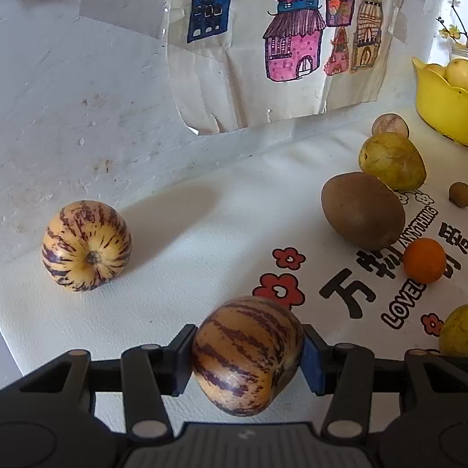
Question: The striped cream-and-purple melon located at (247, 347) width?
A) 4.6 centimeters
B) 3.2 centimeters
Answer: A) 4.6 centimeters

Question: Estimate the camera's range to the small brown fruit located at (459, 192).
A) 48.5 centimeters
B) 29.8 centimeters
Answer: B) 29.8 centimeters

